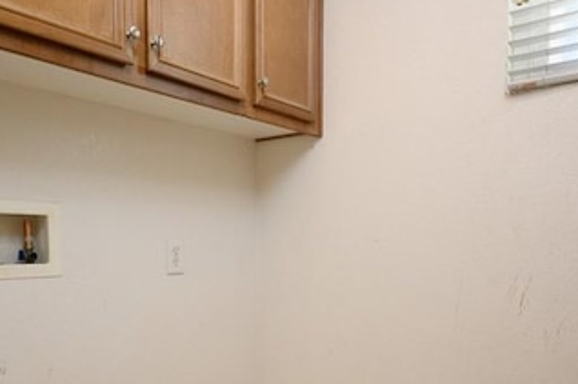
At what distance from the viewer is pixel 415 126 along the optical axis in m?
1.72

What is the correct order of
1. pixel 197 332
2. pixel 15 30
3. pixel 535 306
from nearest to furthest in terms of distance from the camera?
1. pixel 15 30
2. pixel 535 306
3. pixel 197 332

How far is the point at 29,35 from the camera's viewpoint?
3.59 ft

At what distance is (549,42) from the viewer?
5.04 feet

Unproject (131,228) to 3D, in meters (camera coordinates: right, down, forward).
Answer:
(-0.51, 0.13, 1.61)

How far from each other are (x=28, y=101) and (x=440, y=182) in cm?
124

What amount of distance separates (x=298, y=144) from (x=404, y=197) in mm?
476

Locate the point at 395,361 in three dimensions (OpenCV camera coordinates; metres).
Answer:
(0.37, 0.59, 1.69)

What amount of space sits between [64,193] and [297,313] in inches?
38.0

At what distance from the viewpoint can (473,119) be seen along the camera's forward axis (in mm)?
1622

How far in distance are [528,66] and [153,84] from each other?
3.50ft

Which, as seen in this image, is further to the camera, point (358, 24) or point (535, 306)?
point (358, 24)

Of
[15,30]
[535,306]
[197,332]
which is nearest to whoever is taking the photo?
[15,30]

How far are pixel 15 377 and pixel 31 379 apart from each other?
4cm

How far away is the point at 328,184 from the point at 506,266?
68 centimetres

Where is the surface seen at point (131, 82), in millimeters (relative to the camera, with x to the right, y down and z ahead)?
(-398, -264, 1304)

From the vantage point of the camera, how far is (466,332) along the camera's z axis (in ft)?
5.15

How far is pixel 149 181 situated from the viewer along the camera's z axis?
168 centimetres

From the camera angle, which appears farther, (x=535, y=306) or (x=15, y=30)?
(x=535, y=306)

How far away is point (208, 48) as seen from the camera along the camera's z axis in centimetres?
148

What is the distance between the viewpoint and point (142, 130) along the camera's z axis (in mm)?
1673

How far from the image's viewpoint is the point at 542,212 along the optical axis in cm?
149

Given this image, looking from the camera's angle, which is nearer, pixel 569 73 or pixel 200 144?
pixel 569 73
